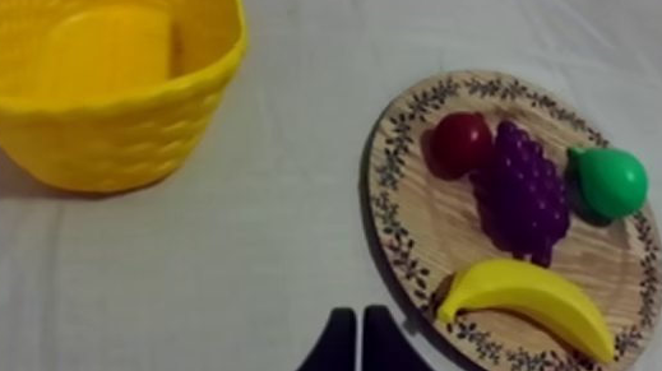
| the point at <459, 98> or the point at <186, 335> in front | the point at <186, 335> |
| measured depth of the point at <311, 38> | 46.7 centimeters |
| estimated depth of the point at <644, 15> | 75.0 centimeters |
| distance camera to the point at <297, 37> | 46.2 centimeters |
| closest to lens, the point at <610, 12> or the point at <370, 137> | the point at <370, 137> |
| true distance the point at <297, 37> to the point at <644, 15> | 70.5 centimeters |
